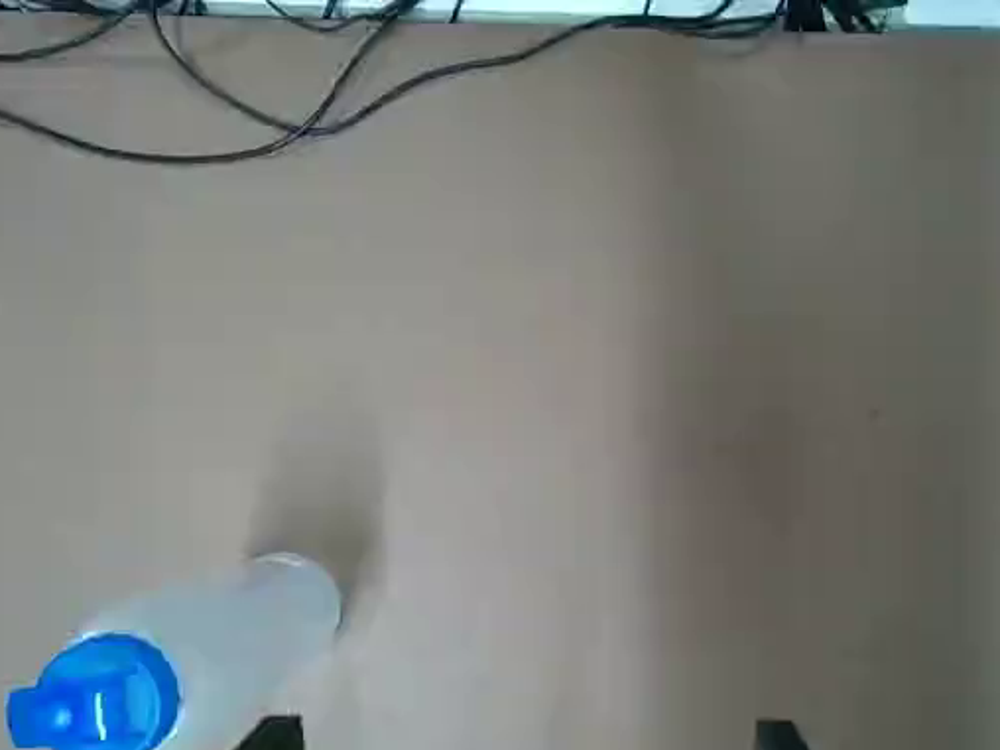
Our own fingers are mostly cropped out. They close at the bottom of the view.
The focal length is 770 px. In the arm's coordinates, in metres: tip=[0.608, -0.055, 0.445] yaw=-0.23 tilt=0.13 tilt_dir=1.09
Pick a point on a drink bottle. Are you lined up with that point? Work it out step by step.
Drink bottle: pixel (180, 660)
Going straight down, the gripper lands at: (554, 549)
Error right in the image ≈ -0.184 m
Error up in the image ≈ -0.037 m
Image right, in the arm's axes = (cos(yaw), sin(yaw)) = (cos(-0.23), sin(-0.23)) = (0.974, -0.228)
Image up, in the arm's axes = (-sin(yaw), cos(yaw)) = (0.228, 0.974)
Move = error right × image right + error up × image up = -0.184 × (0.974, -0.228) + (-0.037) × (0.228, 0.974) = (-0.188, 0.006) m
Goal = tip + move = (0.608, -0.055) + (-0.188, 0.006) = (0.420, -0.049) m
Distance to move = √((-0.188)² + 0.006²) = 0.188 m
Lined up (within 0.02 m)? 0.188 ≥ 0.02, so no
